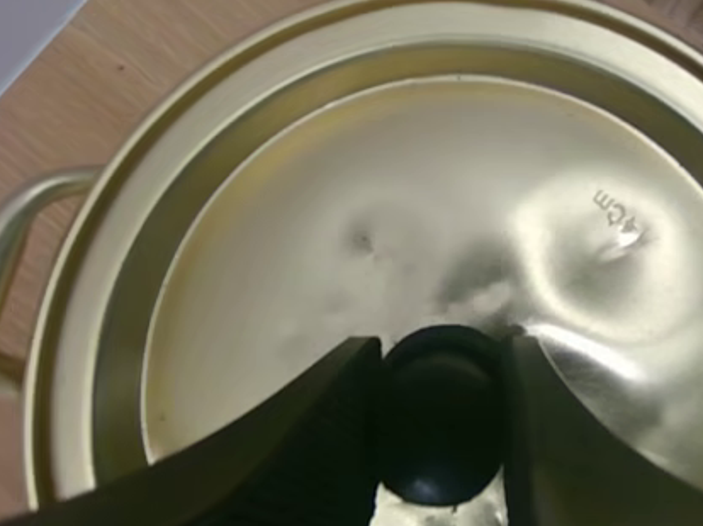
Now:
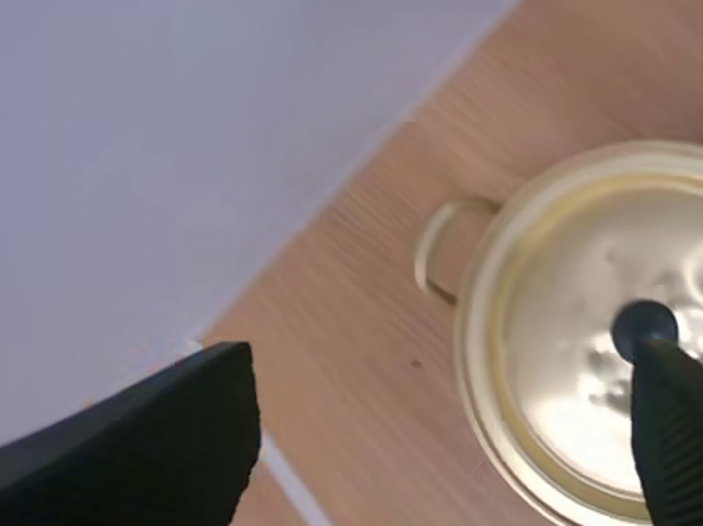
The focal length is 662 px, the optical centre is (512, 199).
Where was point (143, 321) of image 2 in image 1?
out of view
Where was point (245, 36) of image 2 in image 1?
out of view
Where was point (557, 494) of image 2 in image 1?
out of view
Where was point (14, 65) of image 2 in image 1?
out of view
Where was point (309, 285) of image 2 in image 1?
out of view
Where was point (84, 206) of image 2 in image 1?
out of view
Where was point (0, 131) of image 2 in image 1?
out of view
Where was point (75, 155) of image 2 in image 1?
out of view
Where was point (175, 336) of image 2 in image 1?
out of view
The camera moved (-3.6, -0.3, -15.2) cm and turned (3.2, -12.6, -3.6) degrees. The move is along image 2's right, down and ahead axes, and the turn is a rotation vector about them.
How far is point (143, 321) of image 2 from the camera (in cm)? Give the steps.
Same point in image 1: out of view, so can't triangulate
Estimated depth ≈ 37.1 cm
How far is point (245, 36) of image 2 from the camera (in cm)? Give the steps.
Same point in image 1: out of view, so can't triangulate
Estimated depth ≈ 27.9 cm
